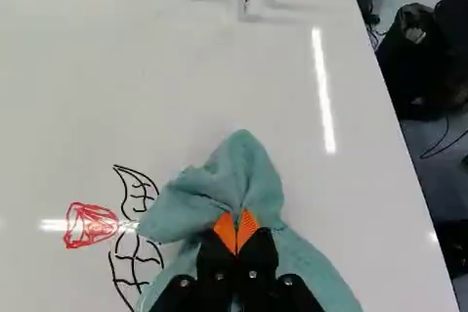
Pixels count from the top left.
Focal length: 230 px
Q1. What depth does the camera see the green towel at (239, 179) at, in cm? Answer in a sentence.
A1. The green towel at (239, 179) sits 19.9 cm from the camera.

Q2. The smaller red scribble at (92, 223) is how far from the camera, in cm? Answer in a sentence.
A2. The distance between the lens and the smaller red scribble at (92, 223) is 24.0 cm.

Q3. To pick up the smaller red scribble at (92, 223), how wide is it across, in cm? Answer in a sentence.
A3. The smaller red scribble at (92, 223) has a width of 5.3 cm.

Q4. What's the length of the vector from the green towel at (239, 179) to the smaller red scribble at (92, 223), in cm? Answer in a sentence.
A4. The estimated distance from the smaller red scribble at (92, 223) to the green towel at (239, 179) is 16.3 cm.

